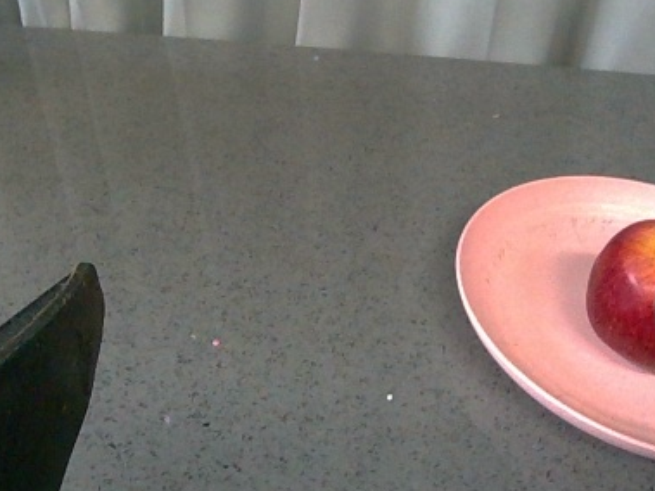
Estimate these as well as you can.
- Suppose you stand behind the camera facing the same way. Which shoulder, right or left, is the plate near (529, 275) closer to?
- right
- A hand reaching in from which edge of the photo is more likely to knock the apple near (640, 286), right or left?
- right
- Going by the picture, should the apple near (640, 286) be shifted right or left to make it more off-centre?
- right
